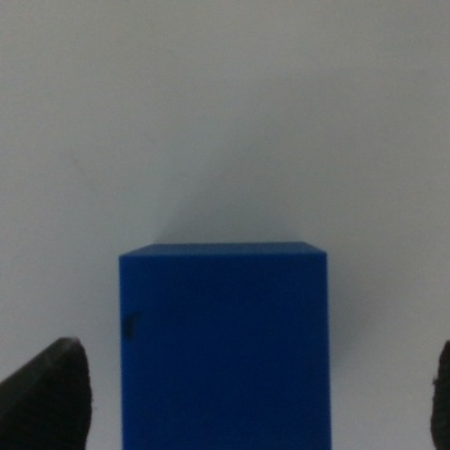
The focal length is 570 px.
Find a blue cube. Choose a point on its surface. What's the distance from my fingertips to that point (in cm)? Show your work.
Where the fingertips would meet: pixel (259, 384), depth: about 11.9 cm
Blue cube: pixel (225, 301), depth: about 13.3 cm
Ahead = object depth - fingertip depth = 13.3 - 11.9 = 1.4 cm
Right of the fingertips: about -0.7 cm
Down from the fingertips: about -1.5 cm
Straight-line distance = sqrt(ahead^2 + right^2 + down^2) = sqrt(1.4^2 + (-0.7)^2 + (-1.5)^2) = 2.2 cm
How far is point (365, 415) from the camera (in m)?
0.180
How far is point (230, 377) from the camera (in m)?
0.134
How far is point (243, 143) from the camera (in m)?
0.180
